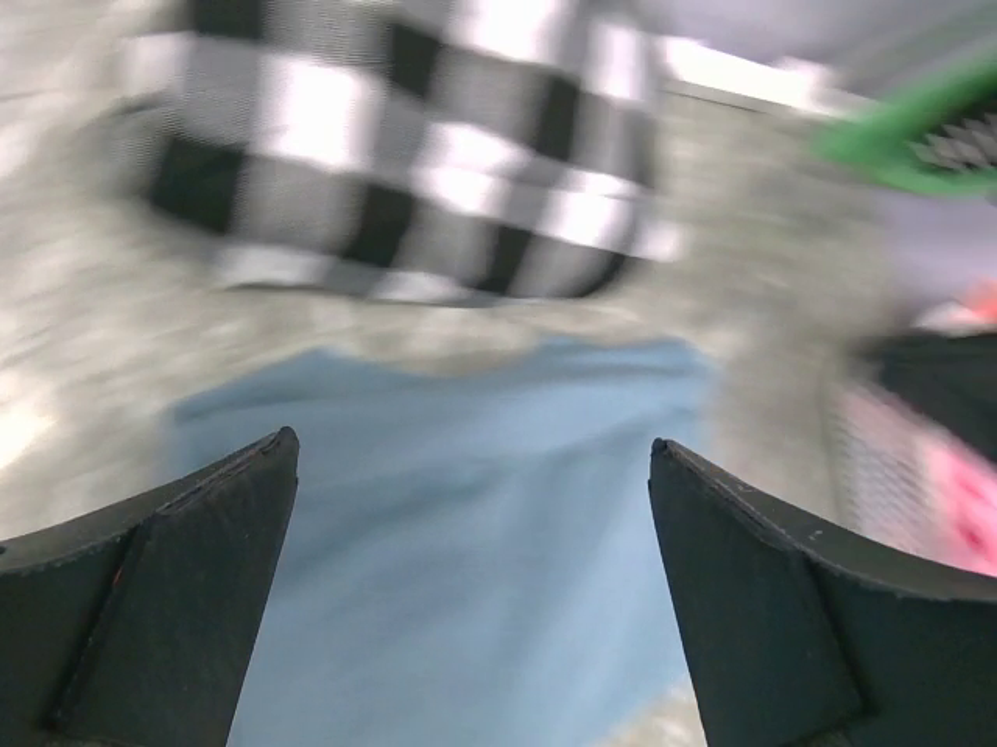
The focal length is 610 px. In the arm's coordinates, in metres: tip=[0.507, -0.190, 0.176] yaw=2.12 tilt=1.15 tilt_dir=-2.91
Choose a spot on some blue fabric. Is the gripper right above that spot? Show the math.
Blue fabric: pixel (469, 598)
Spot straight below the gripper: (287, 463)
Error right in the image ≈ 0.097 m
Error up in the image ≈ -0.068 m
Image right, in the arm's axes = (cos(yaw), sin(yaw)) = (cos(2.12), sin(2.12)) = (-0.522, 0.853)
Image up, in the arm's axes = (-sin(yaw), cos(yaw)) = (-0.853, -0.522)
Move = error right · image right + error up · image up = 0.097 · (-0.522, 0.853) + (-0.068) · (-0.853, -0.522) = (0.007, 0.118) m
Goal = tip + move = (0.507, -0.190) + (0.007, 0.118) = (0.514, -0.072) m
Length of the move = √(0.007² + 0.118²) = 0.118 m
Lined up (within 0.02 m)? 0.118 ≥ 0.02, so no
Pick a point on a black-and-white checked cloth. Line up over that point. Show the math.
Black-and-white checked cloth: pixel (433, 151)
Spot straight below the gripper: (287, 463)
Error right in the image ≈ 0.038 m
Error up in the image ≈ 0.139 m
Image right, in the arm's axes = (cos(yaw), sin(yaw)) = (cos(2.12), sin(2.12)) = (-0.522, 0.853)
Image up, in the arm's axes = (-sin(yaw), cos(yaw)) = (-0.853, -0.522)
Move = error right · image right + error up · image up = 0.038 · (-0.522, 0.853) + 0.139 · (-0.853, -0.522) = (-0.138, -0.040) m
Goal = tip + move = (0.507, -0.190) + (-0.138, -0.040) = (0.369, -0.230) m
Length of the move = √((-0.138)² + (-0.040)²) = 0.144 m
Already lined up (within 0.02 m)? 0.144 ≥ 0.02, so no
